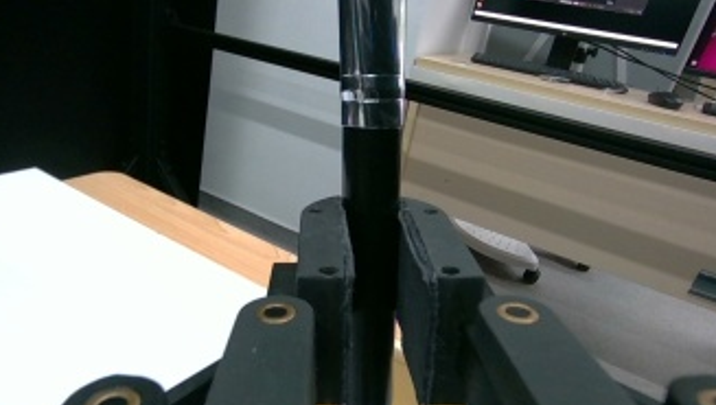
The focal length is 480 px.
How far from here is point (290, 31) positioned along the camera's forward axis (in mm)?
1446

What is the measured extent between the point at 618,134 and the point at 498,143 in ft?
1.42

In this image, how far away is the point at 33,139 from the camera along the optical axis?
1.23m

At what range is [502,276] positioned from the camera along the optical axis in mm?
1827

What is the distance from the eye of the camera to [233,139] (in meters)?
1.74

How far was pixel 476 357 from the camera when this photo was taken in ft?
0.24

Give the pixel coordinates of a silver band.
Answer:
(371, 112)

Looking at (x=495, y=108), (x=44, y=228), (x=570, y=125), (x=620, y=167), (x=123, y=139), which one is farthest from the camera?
(x=123, y=139)

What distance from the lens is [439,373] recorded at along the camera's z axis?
3.11 inches

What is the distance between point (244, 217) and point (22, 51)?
0.85 metres

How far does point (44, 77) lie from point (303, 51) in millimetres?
711

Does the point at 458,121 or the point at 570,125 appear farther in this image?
the point at 458,121

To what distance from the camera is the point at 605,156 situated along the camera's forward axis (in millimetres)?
1191

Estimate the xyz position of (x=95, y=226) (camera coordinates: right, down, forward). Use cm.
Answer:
(-24.5, 2.2, 42.7)

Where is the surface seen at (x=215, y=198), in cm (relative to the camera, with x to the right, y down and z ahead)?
(-56.4, -1.7, 185.4)

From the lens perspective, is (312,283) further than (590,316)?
No

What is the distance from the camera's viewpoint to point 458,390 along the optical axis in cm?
8.0

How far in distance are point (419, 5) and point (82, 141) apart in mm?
1033
